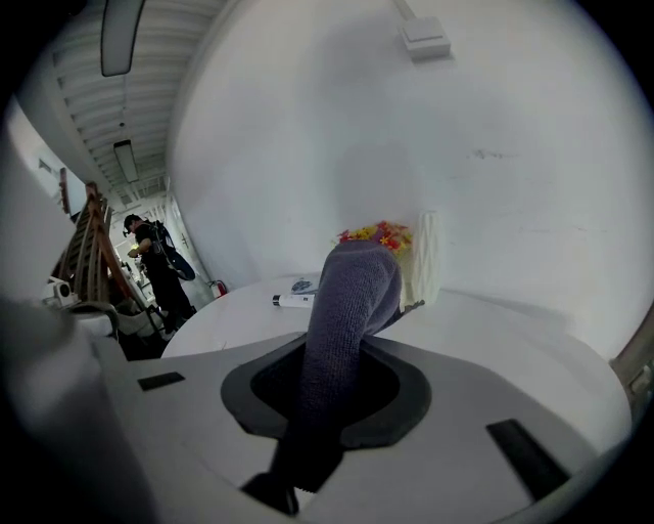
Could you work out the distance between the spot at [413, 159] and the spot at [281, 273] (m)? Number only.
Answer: 0.686
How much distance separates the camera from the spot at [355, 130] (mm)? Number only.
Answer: 298
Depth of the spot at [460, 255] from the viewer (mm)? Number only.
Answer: 291
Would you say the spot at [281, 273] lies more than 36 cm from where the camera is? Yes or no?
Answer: yes
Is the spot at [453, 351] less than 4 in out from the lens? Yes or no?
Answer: no
